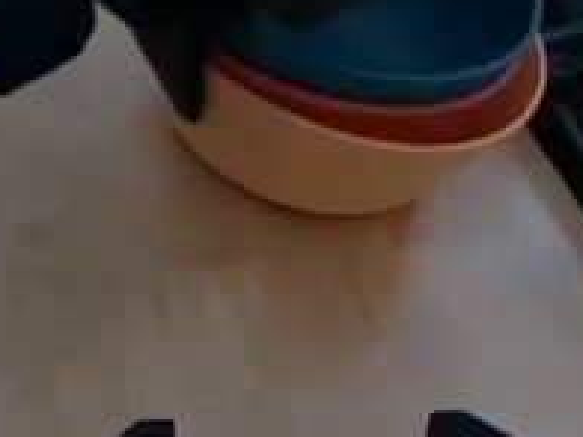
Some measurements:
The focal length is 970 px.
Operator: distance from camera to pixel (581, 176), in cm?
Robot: 46.5cm.
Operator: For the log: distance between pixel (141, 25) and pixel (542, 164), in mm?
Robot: 244mm.
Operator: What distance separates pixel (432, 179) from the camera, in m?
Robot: 0.379m.
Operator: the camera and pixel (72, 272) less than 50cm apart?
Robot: Yes.
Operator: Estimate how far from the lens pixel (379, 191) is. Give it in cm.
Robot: 37.9cm.
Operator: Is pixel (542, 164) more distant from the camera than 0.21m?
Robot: Yes.
